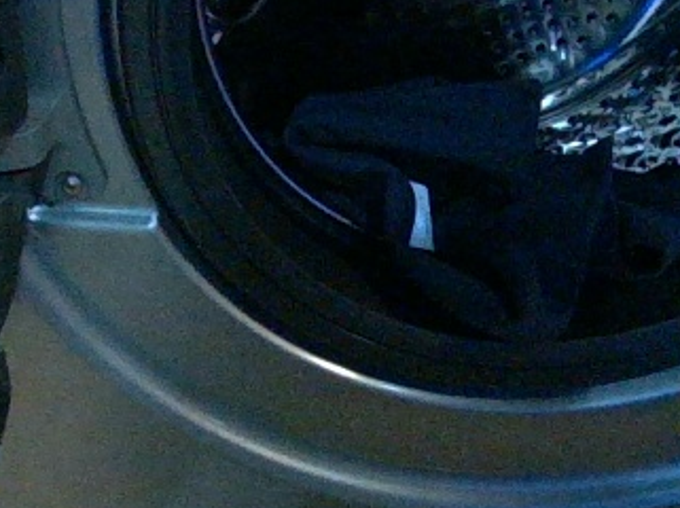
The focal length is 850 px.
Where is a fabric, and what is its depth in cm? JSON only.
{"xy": [492, 227], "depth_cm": 44.8}
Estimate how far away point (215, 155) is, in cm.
36.6
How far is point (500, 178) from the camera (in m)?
0.480
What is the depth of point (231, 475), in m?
0.457
